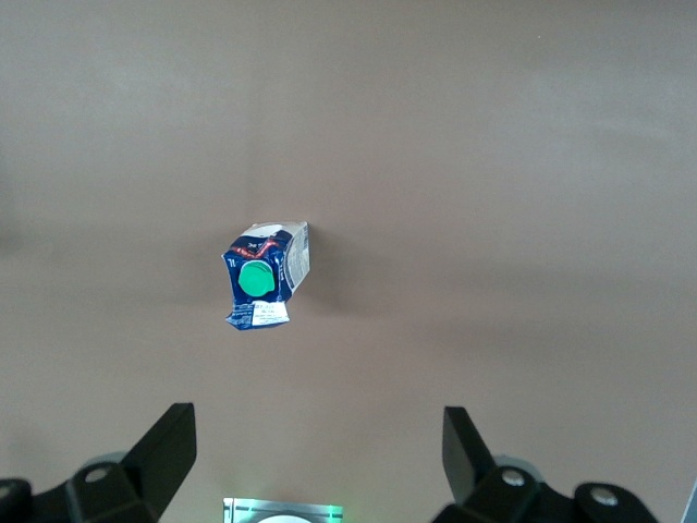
proximity winner the surface at x=475, y=120 vs the milk seen at x=265, y=277 ... the milk seen at x=265, y=277
camera range to the surface at x=112, y=177 ... 557 mm
the milk seen at x=265, y=277 → the surface at x=112, y=177 length ... 317 mm
depth at the surface at x=322, y=130 ... 543 mm
farther item, the surface at x=178, y=444 vs the surface at x=354, y=229 ... the surface at x=354, y=229
the surface at x=497, y=74 depth ... 526 mm
spatial distance the surface at x=178, y=444 to the surface at x=475, y=120 ... 518 mm
